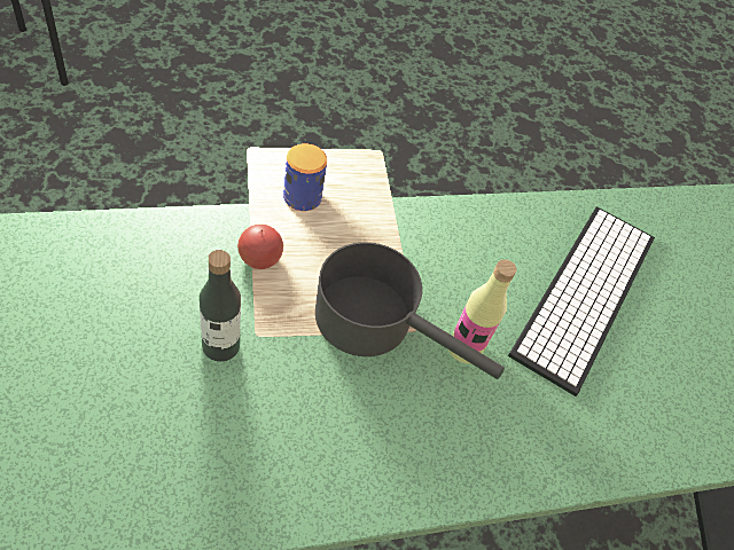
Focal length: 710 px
Judge whether the keyboard near column 583, row 301 lies more than 3 m away from the camera. nope
I wonder if the bottle near column 220, row 309 is further away from the camera than the pot near column 379, row 299. nope
Say the depth of the can near column 304, row 177. Give it in m. The depth is 1.27 m.
